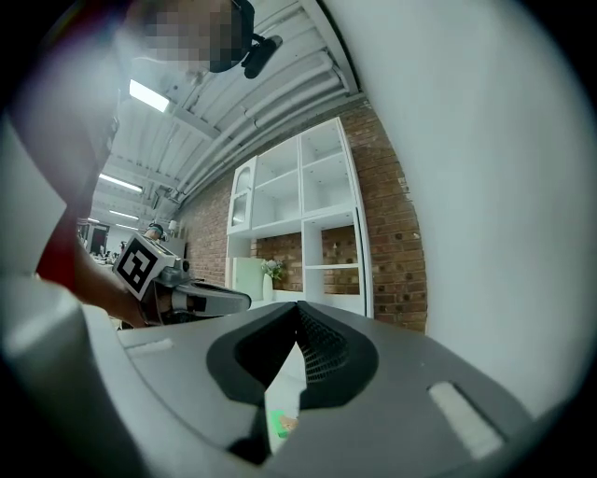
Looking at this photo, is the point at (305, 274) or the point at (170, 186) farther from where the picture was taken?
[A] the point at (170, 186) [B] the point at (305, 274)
A
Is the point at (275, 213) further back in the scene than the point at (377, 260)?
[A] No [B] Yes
B
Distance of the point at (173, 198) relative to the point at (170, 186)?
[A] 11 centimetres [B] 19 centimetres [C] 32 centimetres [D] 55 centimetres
C
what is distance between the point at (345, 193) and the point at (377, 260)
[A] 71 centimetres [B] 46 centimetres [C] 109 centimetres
B
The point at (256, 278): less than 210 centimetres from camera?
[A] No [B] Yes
B
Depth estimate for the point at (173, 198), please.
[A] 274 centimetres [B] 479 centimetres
A
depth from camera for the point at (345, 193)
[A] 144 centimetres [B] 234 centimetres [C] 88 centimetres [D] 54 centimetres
C
